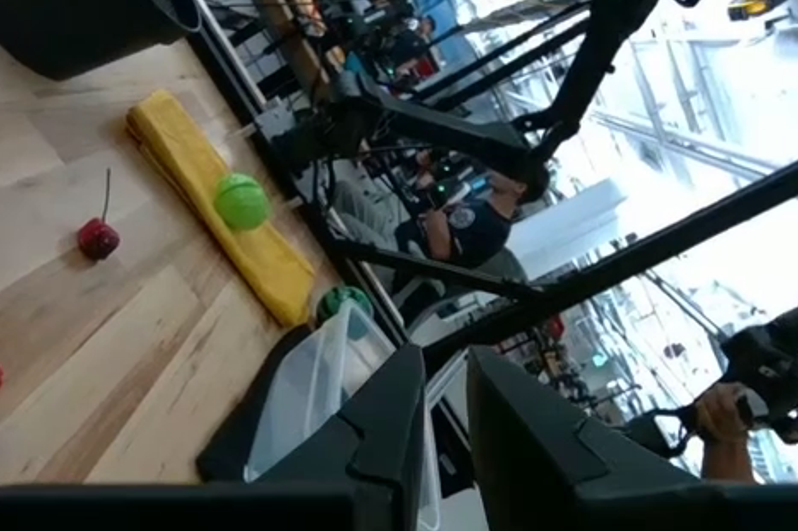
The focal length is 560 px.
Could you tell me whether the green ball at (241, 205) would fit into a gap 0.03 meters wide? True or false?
false
